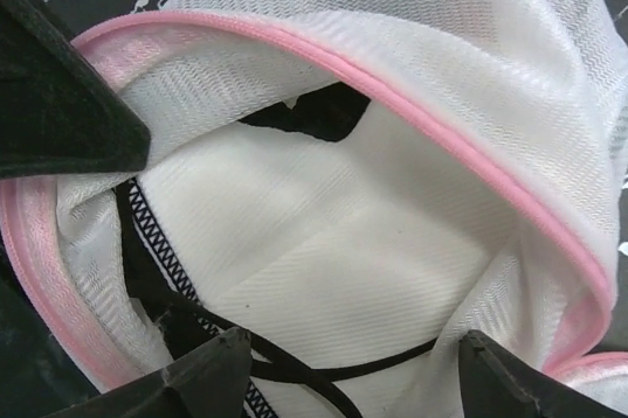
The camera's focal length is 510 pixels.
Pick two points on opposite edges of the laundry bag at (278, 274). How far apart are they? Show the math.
Actual span ≈ 15.9 cm
Edges: (16, 274), (614, 274)
Span in pixels = 614 − 16 = 598 px
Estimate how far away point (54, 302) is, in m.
0.14
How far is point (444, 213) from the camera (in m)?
0.15
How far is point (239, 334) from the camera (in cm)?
14.0
